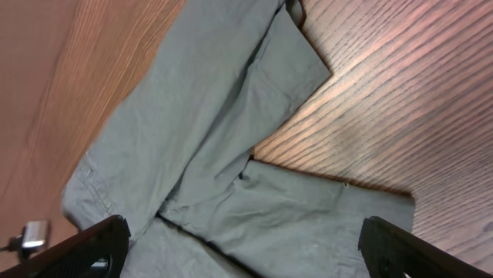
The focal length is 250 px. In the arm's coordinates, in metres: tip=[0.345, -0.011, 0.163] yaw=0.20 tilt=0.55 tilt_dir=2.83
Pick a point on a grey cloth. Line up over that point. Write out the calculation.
Grey cloth: pixel (239, 69)
Where the gripper would land: (328, 147)
Gap right in the picture ≈ -0.101 m
Gap up in the picture ≈ 0.078 m
Picture right, in the arm's axes = (cos(yaw), sin(yaw)) = (cos(0.20), sin(0.20)) = (0.980, 0.199)
Picture up, in the arm's axes = (-sin(yaw), cos(yaw)) = (-0.199, 0.980)
Move = gap right × picture right + gap up × picture up = -0.101 × (0.980, 0.199) + 0.078 × (-0.199, 0.980) = (-0.115, 0.056) m
Target = tip + move = (0.345, -0.011) + (-0.115, 0.056) = (0.230, 0.045) m
Length of the move = √((-0.115)² + 0.056²) = 0.128 m
Lined up before the move (within 0.02 m)? 0.128 ≥ 0.02, so no
